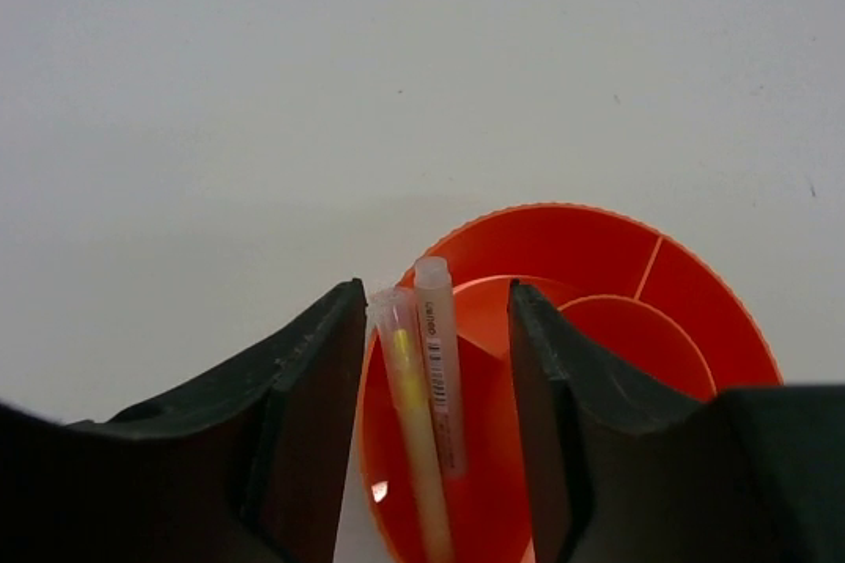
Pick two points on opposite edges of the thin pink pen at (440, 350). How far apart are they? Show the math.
Real size ≈ 7.4 cm
Endpoints: (429, 256), (457, 478)
Apparent size = sqrt((457 - 429)^2 + (478 - 256)^2) = 224 px
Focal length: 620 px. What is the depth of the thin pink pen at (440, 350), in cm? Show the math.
Distance = focal length * real size / apparent size = 620 * 7.4 / 224 = 20.5 cm
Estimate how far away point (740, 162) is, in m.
0.38
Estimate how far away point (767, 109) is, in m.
0.40
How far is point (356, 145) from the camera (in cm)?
33.4
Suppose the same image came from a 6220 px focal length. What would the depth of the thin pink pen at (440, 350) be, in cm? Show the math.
Distance = focal length * real size / apparent size = 6220 * 7.4 / 224 = 205.5 cm
